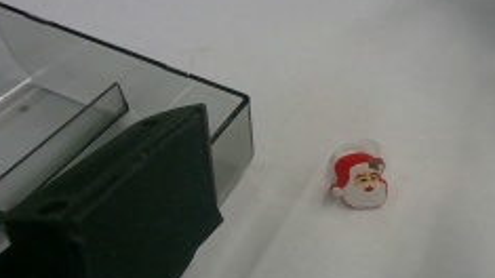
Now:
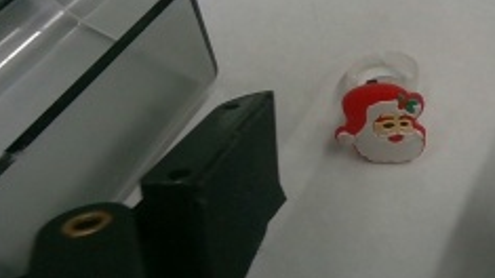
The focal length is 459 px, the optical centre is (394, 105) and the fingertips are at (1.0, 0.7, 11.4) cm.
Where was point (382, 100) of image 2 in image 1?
[358, 163]
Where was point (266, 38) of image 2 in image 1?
[278, 137]
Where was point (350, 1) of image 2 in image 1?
[332, 108]
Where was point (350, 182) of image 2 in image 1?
[340, 222]
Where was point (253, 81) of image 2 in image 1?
[271, 163]
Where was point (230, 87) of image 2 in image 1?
[256, 168]
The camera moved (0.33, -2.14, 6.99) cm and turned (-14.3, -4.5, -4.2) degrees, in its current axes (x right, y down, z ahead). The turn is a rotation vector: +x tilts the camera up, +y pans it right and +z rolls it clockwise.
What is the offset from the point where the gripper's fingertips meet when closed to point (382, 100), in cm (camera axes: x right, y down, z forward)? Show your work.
In image 1: (358, 163)
Lens distortion: small
With the camera's turn undone = (358, 163) rotated by (14.3, 4.5, 4.2) degrees = (394, 46)
Parallax in y = 46 − 100 = -54 px
Pixels from centre = 46 − 105 = -59 px
Depth = (focal length × move down − pixels from centre × move ahead) / parallax = (459 × (-2.14) − (-59) × 6.99) / (-54) = (-982.26 − (-412.41)) / (-54) = -569.85 / (-54) = 10.6 cm
Right of the camera = (x − centre x) × depth / focal length = (382 − 394) × 10.6 / 459 = -0.3 cm
Down from the camera = (y − centre y) × depth / focal length = (100 − 105) × 10.6 / 459 = -0.1 cm
From the fingertips = (right, down, depth) − fingertips = (-0.3, -0.1, 10.6) − (1.0, 0.7, 11.4) = (-1.3, -0.8, -0.8) cm
Between the fingers? maybe
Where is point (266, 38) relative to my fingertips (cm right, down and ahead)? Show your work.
In image 1: (278, 137)
Lens distortion: small
With the camera's turn undone = (278, 137) rotated by (14.3, 4.5, 4.2) degrees = (316, 15)
Parallax in x = 316 − 266 = 50 px
Pixels from centre = 316 − 394 = -78 px
Depth = (focal length × move right − pixels from centre × move ahead) / parallax = (459 × 0.33 − (-78) × 6.99) / 50 = (151.47 − (-545.22)) / 50 = 696.69 / 50 = 13.9 cm
Right of the camera = (x − centre x) × depth / focal length = (266 − 394) × 13.9 / 459 = -3.9 cm
Down from the camera = (y − centre y) × depth / focal length = (38 − 105) × 13.9 / 459 = -2.0 cm
From the fingertips = (right, down, depth) − fingertips = (-3.9, -2.0, 13.9) − (1.0, 0.7, 11.4) = (-4.9, -2.7, 2.5) cm
Between the fingers? no
